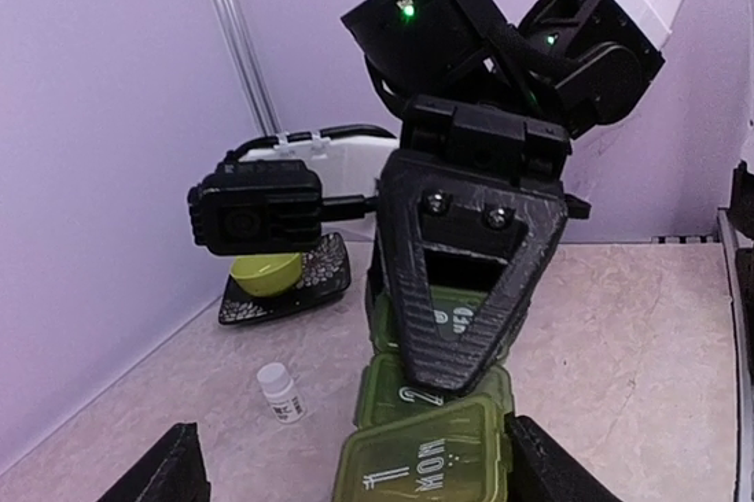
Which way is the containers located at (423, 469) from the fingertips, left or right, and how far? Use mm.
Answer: right by 16 mm
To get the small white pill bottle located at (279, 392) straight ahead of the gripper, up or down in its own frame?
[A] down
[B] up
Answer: [A] down
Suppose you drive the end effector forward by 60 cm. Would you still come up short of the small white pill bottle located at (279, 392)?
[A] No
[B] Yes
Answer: [A] No
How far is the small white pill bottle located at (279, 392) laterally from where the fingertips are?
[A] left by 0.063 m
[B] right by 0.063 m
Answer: [A] left by 0.063 m
